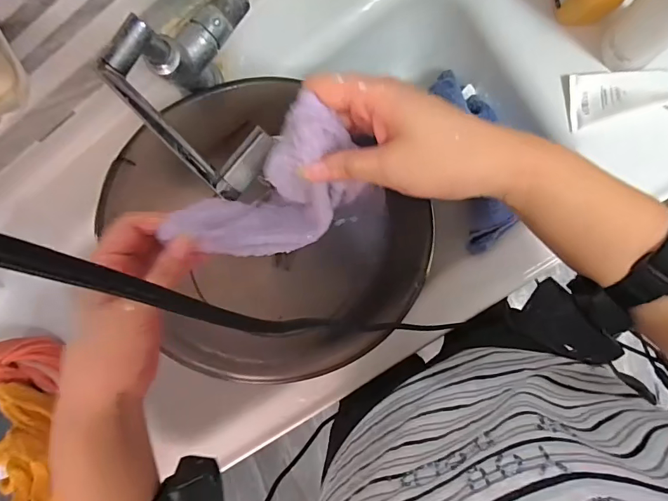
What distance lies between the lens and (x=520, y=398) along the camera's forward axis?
28.3cm

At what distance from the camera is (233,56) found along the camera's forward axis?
1.874 ft

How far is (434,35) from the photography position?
0.58 m

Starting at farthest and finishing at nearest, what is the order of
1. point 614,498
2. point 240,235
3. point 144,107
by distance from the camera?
1. point 144,107
2. point 240,235
3. point 614,498

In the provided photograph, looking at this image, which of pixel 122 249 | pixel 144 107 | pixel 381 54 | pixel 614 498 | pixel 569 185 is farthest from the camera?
pixel 381 54

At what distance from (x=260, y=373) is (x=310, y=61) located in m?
0.41

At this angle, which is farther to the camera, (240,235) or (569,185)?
(240,235)

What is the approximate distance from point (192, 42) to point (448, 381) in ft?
1.49

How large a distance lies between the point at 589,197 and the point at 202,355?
1.308 ft

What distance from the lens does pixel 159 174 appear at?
54.1 cm

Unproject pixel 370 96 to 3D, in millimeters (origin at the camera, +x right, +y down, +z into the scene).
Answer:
(20, -81, 234)

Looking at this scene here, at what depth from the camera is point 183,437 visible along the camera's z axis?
634 mm

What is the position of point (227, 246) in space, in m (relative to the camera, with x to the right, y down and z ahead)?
(-0.077, -0.001, 0.318)

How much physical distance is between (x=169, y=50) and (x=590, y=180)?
43.6cm

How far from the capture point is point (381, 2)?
57.4 centimetres

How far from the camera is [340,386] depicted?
1.772 ft

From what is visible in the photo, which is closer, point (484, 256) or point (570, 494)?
point (570, 494)

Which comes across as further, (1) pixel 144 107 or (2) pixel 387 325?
(2) pixel 387 325

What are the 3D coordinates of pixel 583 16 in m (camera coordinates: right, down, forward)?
(0.264, -0.244, 0.458)

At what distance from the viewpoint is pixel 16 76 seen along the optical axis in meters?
0.47

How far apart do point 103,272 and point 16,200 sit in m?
0.69

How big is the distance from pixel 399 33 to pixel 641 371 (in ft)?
1.68

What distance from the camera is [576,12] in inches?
18.07
